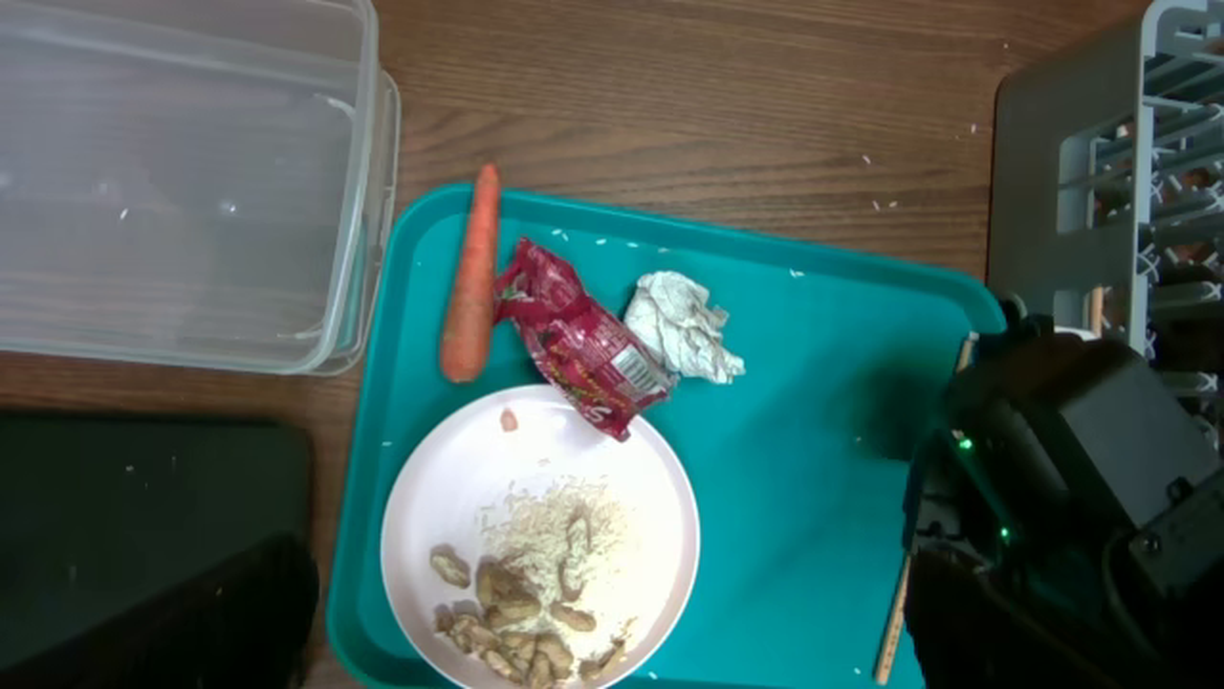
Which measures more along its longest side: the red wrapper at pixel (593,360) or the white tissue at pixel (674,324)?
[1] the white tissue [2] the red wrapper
2
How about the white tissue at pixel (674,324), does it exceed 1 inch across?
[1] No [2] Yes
2
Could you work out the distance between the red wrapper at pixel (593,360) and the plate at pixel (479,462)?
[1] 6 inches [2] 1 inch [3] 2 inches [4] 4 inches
4
